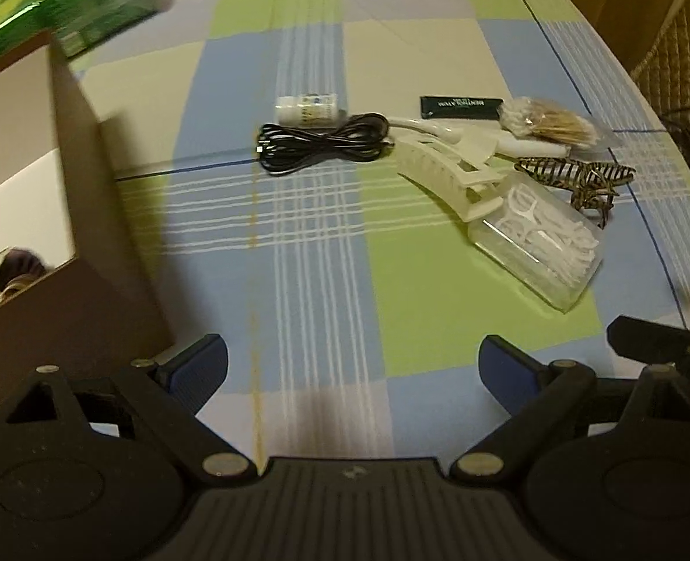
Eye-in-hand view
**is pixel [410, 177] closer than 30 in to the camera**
yes

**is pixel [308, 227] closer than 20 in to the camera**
yes

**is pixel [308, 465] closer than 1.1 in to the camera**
no

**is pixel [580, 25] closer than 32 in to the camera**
yes

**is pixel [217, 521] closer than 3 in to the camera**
yes

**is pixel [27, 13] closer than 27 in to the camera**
yes

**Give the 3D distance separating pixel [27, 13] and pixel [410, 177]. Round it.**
about 17 in

